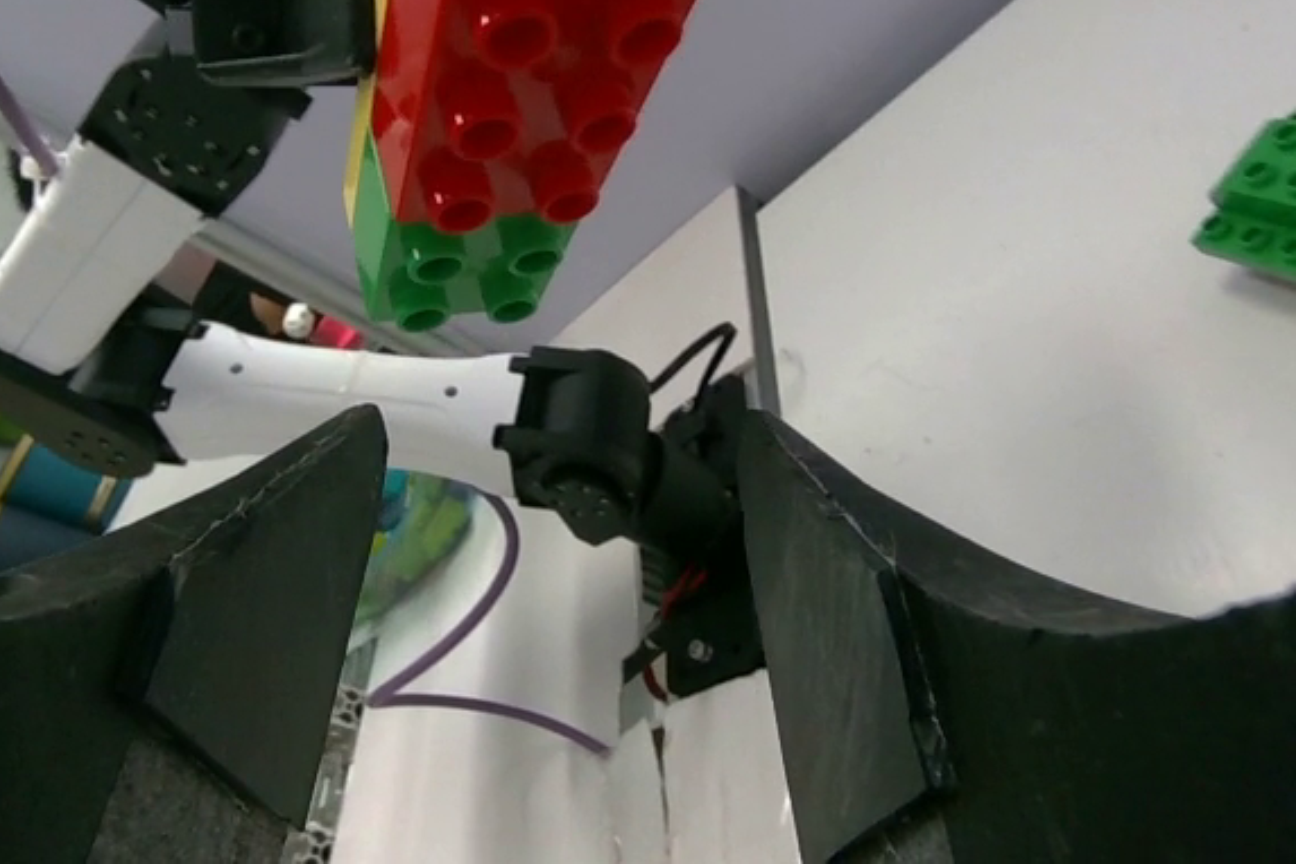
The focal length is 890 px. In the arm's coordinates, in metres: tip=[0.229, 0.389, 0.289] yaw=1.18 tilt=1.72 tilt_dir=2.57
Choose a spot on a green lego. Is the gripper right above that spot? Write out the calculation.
Green lego: at (424, 274)
Going straight down, the gripper lands: below the image
Gap right in the image ≈ 0.006 m
Gap up in the image ≈ 0.008 m
Image right, in the arm's axes = (cos(yaw), sin(yaw)) = (cos(1.18), sin(1.18)) = (0.381, 0.925)
Image up, in the arm's axes = (-sin(yaw), cos(yaw)) = (-0.925, 0.381)
Move = gap right × image right + gap up × image up = 0.006 × (0.381, 0.925) + 0.008 × (-0.925, 0.381) = (-0.005, 0.009) m
Target = tip + move = (0.229, 0.389) + (-0.005, 0.009) = (0.224, 0.398) m
Distance to move = √((-0.005)² + 0.009²) = 0.010 m
Lined up (within 0.02 m)? 0.010 < 0.02, so yes
